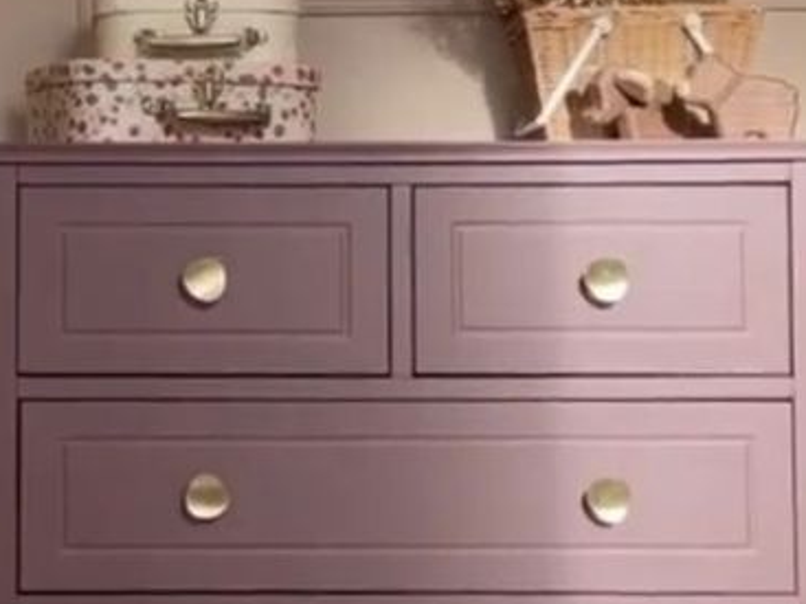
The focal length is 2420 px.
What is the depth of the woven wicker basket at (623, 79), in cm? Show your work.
Opposite edges: (527, 57), (750, 57)
Actual span ≈ 26.5 cm
Span in pixels = 750 - 527 = 223 px
Distance = focal length · actual span / span in pixels = 2420 · 26.5 / 223 = 287.6 cm
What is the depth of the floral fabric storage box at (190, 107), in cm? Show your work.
Opposite edges: (24, 100), (316, 105)
Actual span ≈ 33.5 cm
Span in pixels = √((316 - 24)² + (105 - 100)²) = 292 px
Distance = focal length · actual span / span in pixels = 2420 · 33.5 / 292 = 277.6 cm
